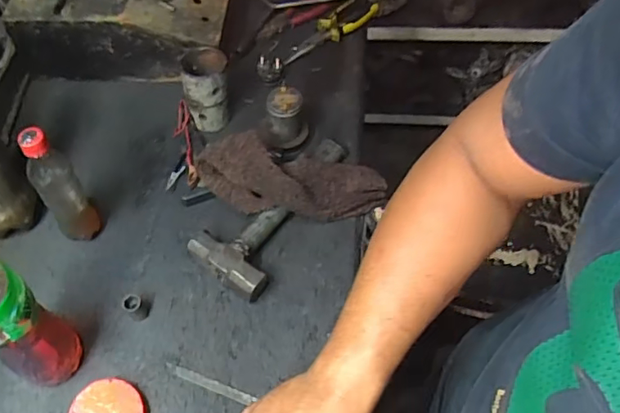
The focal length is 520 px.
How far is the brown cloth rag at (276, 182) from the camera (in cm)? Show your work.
Opposite edges: (206, 146), (384, 202)
True size ≈ 26.0 cm
Size in the image = √((384 - 206)² + (202 - 146)²) = 187 px
Distance from the camera = focal length · true size / size in the image = 520 · 26.0 / 187 = 72.3 cm
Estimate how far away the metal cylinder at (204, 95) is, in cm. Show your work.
Opposite edges: (203, 47), (206, 133)
True size ≈ 13.1 cm
Size in the image = √((206 - 203)² + (133 - 47)²) = 86 px
Distance from the camera = focal length · true size / size in the image = 520 · 13.1 / 86 = 79.2 cm
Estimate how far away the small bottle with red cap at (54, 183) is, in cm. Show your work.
Opposite edges: (22, 129), (92, 239)
True size ≈ 17.0 cm
Size in the image = √((92 - 22)² + (239 - 129)²) = 130 px
Distance from the camera = focal length · true size / size in the image = 520 · 17.0 / 130 = 68.0 cm
